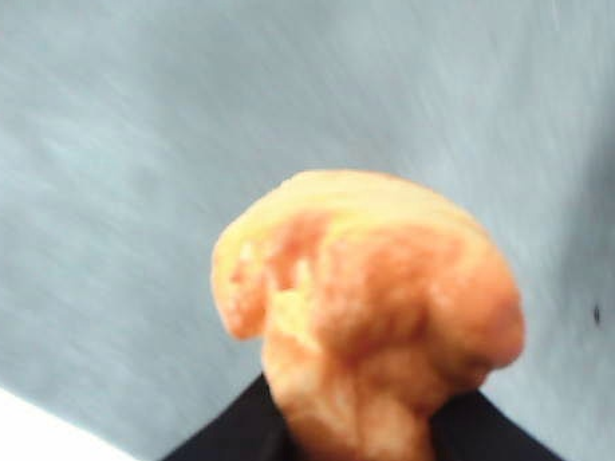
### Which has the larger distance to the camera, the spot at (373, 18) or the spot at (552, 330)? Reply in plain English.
Depth comparison of the spot at (373, 18) and the spot at (552, 330): the farther is the spot at (373, 18).

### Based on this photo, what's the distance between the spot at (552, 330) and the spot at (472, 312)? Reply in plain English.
Going straight from the spot at (552, 330) to the spot at (472, 312) covers 0.170 m.

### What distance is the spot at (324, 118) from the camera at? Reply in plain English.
Along the camera's viewing axis, the spot at (324, 118) is 0.288 m out.

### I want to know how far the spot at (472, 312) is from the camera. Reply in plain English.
From where the picture was taken, the spot at (472, 312) is about 0.081 m away.

